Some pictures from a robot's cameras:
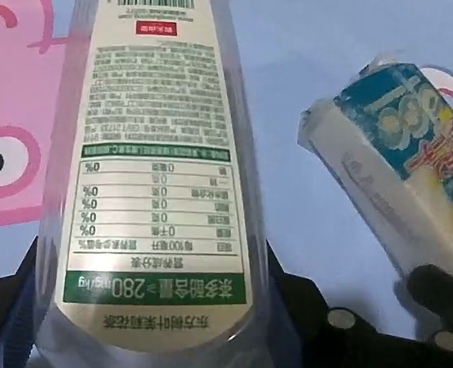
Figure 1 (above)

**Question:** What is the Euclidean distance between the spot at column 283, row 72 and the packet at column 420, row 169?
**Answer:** Roughly 87 millimeters.

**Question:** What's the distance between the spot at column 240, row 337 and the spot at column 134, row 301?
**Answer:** Roughly 25 millimeters.

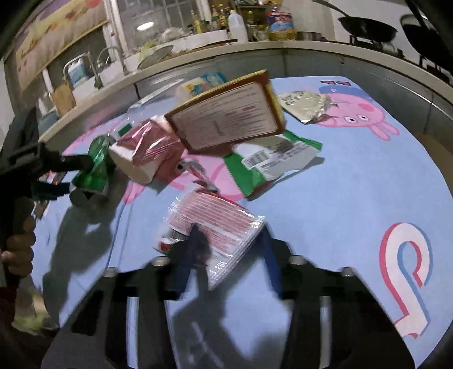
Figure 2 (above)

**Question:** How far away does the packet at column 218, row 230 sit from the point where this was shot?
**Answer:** Roughly 111 millimeters.

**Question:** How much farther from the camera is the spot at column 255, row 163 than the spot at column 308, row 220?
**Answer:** Roughly 28 millimeters.

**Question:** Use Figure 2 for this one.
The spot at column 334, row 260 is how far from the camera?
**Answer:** Roughly 96 millimeters.

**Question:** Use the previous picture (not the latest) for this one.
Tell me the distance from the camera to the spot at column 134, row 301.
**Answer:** Roughly 75 millimeters.

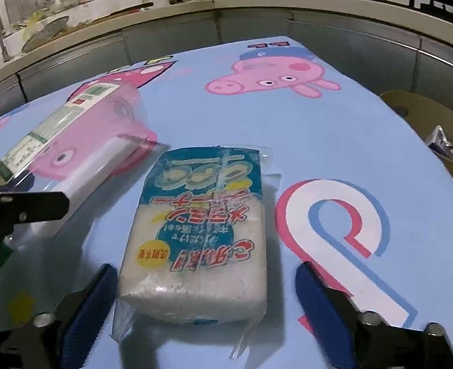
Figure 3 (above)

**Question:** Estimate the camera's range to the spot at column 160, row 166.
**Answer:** Roughly 142 millimeters.

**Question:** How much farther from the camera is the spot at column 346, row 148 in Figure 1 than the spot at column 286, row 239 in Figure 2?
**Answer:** 35 millimeters.

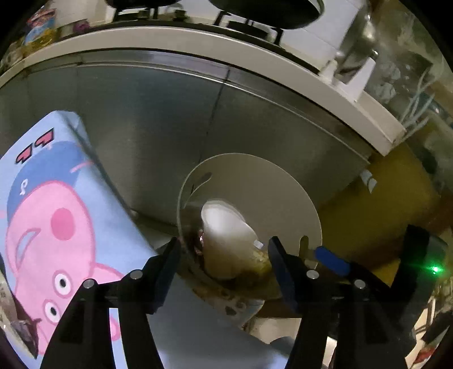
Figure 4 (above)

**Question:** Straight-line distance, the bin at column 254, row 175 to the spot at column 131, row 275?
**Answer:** Roughly 243 millimeters.

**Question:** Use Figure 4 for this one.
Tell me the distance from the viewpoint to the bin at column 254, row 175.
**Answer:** Roughly 282 millimeters.

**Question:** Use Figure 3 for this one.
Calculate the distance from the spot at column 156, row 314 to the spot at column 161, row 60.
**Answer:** Roughly 468 millimeters.

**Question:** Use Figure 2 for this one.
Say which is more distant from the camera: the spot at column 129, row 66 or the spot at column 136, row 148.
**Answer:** The spot at column 129, row 66.

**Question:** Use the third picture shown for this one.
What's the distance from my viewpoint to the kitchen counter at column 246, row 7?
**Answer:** Roughly 705 millimeters.

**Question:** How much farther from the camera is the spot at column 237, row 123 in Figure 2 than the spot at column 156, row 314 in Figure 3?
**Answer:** 60 millimeters.

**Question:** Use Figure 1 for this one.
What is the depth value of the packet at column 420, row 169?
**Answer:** Roughly 141 millimeters.

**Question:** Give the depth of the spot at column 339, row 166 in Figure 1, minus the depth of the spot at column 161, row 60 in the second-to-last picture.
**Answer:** -285 millimeters.

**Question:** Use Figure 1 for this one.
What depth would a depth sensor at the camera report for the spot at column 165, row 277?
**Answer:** Roughly 79 millimeters.

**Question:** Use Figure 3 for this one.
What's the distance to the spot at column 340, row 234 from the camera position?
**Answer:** Roughly 135 millimeters.

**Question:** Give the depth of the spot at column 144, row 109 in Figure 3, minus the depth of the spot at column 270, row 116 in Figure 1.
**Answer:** 89 millimeters.

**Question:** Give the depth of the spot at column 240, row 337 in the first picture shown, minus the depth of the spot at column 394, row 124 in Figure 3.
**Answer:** -116 millimeters.

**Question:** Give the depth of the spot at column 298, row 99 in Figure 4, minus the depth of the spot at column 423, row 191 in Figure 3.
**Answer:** 96 millimeters.

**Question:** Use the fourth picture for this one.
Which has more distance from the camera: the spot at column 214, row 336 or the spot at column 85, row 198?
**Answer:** The spot at column 85, row 198.

